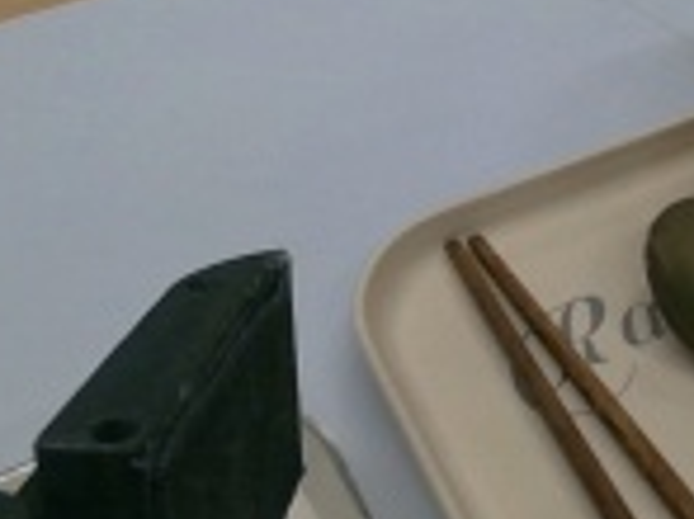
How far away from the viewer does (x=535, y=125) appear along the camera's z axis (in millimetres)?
304

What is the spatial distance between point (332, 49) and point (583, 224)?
4.62 inches

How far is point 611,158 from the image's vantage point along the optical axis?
27.4cm

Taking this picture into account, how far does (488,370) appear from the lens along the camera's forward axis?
0.790 ft

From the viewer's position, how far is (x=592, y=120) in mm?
302

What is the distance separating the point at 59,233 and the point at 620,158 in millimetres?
158

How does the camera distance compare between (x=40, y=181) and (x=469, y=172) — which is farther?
(x=40, y=181)

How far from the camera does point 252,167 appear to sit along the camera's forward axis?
31.0 centimetres

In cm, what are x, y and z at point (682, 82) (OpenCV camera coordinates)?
(10.4, -5.5, 30.8)

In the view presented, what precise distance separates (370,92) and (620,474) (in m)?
0.158

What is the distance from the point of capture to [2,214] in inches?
12.25

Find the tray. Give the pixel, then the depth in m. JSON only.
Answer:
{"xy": [441, 313], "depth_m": 0.255}

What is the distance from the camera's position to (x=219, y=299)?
0.093m

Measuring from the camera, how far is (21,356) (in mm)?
272

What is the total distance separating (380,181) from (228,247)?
47 mm

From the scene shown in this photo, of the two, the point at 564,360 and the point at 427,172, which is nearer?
the point at 564,360

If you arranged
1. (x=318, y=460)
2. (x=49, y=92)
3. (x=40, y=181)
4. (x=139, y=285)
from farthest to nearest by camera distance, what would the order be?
(x=49, y=92), (x=40, y=181), (x=139, y=285), (x=318, y=460)

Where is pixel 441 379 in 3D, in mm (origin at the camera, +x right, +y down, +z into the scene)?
(23, 28, 241)
